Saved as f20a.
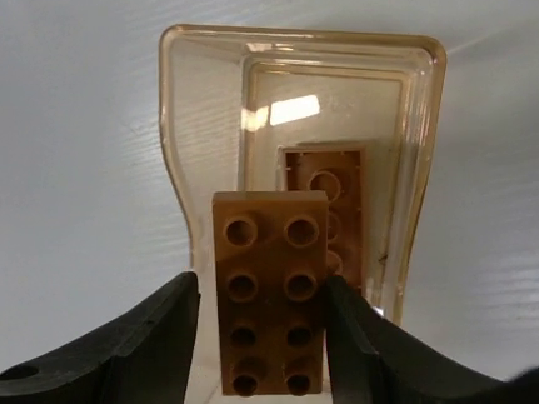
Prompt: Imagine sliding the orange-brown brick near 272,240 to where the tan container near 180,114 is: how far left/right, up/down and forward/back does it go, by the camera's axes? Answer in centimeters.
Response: 4.1 cm to the left / 5.2 cm up / 8.2 cm forward

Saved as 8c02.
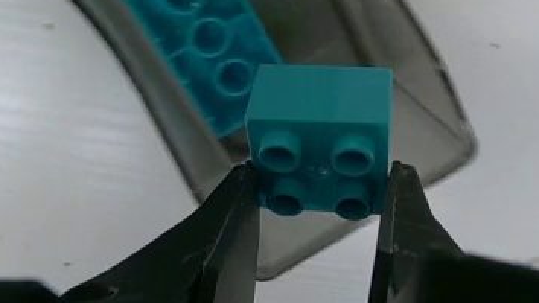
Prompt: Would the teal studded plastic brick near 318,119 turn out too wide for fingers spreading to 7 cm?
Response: no

